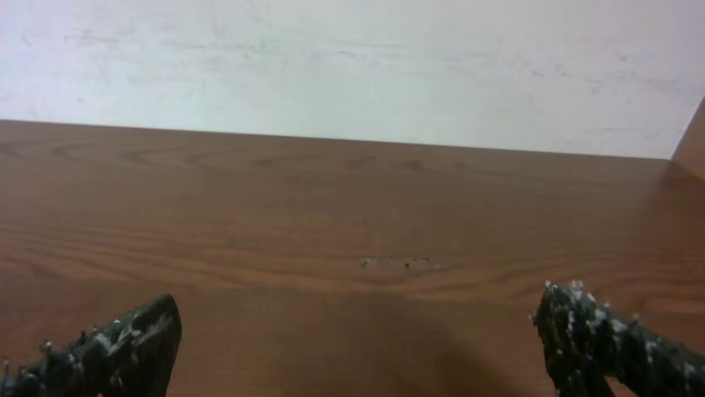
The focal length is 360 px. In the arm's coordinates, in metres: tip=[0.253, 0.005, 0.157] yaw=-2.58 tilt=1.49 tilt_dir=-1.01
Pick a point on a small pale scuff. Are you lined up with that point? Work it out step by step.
Small pale scuff: pixel (397, 263)
Where the gripper would land if lowered straight down: below the image
Gap right in the image: about 0.055 m
Gap up in the image: about 0.218 m
Image right, in the arm's axes = (cos(yaw), sin(yaw)) = (cos(-2.58), sin(-2.58)) = (-0.846, -0.533)
Image up, in the arm's axes = (-sin(yaw), cos(yaw)) = (0.533, -0.846)
Move = gap right * image right + gap up * image up = 0.055 * (-0.846, -0.533) + 0.218 * (0.533, -0.846) = (0.070, -0.214) m
Goal = tip + move = (0.253, 0.005) + (0.070, -0.214) = (0.323, -0.209) m
Length of the move = sqrt(0.070^2 + (-0.214)^2) = 0.225 m
Lined up (within 0.02 m)? 0.225 >= 0.02, so no
